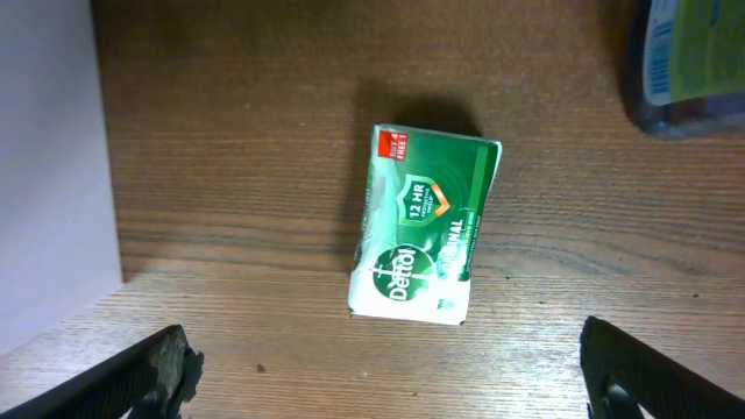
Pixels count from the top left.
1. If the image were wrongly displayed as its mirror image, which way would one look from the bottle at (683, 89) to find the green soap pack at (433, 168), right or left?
Right
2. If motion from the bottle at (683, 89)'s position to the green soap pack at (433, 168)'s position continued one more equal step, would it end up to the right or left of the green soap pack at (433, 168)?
Left
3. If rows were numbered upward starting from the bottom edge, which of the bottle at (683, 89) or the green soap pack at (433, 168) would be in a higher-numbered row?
The bottle
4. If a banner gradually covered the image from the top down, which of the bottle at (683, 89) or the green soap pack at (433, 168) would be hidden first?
The bottle
